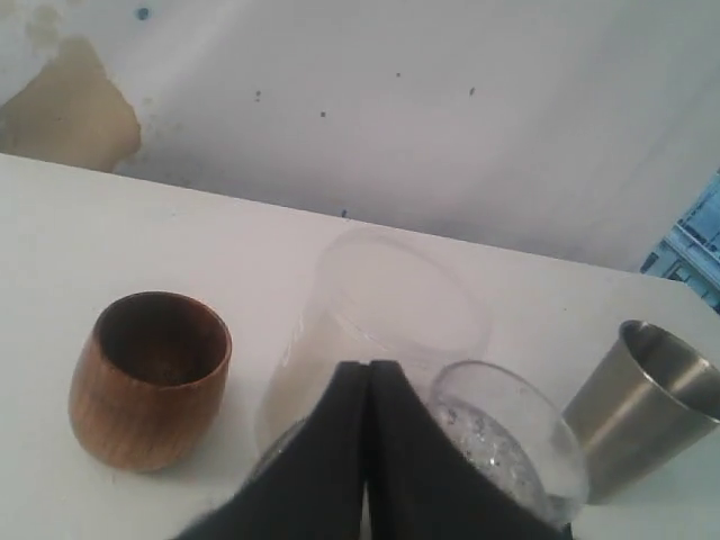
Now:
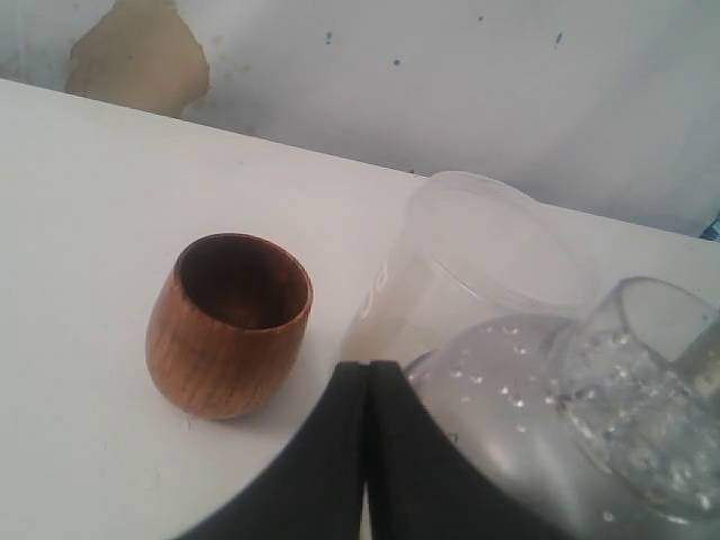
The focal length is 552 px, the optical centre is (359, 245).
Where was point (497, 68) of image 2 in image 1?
[417, 120]
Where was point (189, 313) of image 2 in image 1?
[107, 373]
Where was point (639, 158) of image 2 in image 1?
[554, 197]
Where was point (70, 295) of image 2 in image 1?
out of view
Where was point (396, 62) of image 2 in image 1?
[322, 114]
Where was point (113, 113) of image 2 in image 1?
[42, 171]
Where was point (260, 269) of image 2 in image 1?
[182, 324]
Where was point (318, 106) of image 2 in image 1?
[250, 158]
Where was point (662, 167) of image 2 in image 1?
[575, 204]
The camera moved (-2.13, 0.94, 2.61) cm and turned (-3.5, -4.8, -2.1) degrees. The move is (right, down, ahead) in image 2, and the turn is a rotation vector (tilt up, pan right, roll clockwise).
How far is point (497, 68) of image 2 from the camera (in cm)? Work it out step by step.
In image 1: (417, 120)
Lens distortion: small
Corrected for the turn = (417, 120) rotated by (3.5, 4.8, 2.1) degrees = (471, 85)
Parallax in x = 471 - 497 = -26 px
Pixels from centre = 471 - 359 = 112 px
Depth = (focal length * move right - pixels from centre * move ahead) / parallax = (552 * (-2.13) - 112 * 2.61) / (-26) = (-1175.76 - 292.32) / (-26) = -1468.08 / (-26) = 56.5 cm
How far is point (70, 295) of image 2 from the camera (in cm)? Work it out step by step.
In image 1: out of view, so can't triangulate
Estimated depth ~ 30.9 cm
